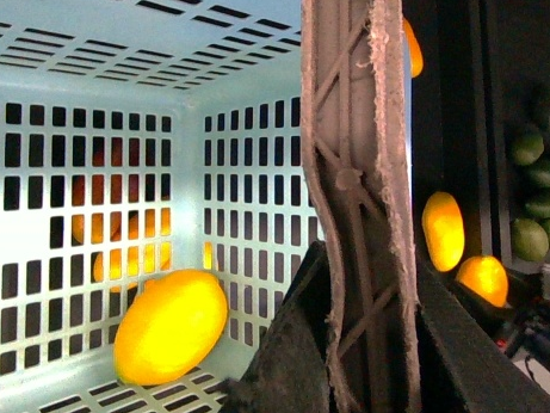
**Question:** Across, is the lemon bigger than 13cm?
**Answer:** no

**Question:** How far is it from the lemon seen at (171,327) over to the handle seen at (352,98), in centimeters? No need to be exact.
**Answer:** 30cm

